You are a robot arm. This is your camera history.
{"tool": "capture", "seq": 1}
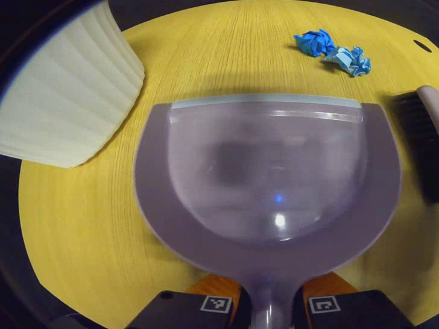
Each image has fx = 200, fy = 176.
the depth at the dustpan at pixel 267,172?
141 millimeters
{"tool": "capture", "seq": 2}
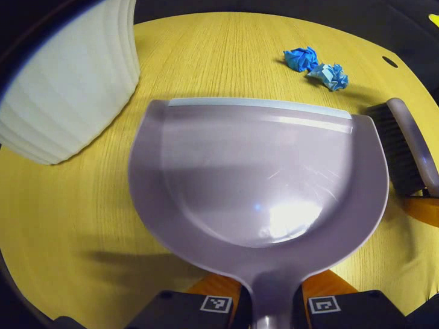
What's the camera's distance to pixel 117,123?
174 millimeters
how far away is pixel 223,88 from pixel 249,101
48 millimeters
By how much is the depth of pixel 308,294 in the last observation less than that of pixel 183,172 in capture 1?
87 millimeters
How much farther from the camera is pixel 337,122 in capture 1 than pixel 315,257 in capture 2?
41 millimeters
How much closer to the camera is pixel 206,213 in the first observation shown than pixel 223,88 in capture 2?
45 millimeters
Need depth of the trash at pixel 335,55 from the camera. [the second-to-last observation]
130 millimeters
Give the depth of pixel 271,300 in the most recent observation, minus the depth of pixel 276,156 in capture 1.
-62 millimeters
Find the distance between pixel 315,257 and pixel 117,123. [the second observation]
215 millimeters
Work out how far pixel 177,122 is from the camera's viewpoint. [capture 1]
169 millimeters
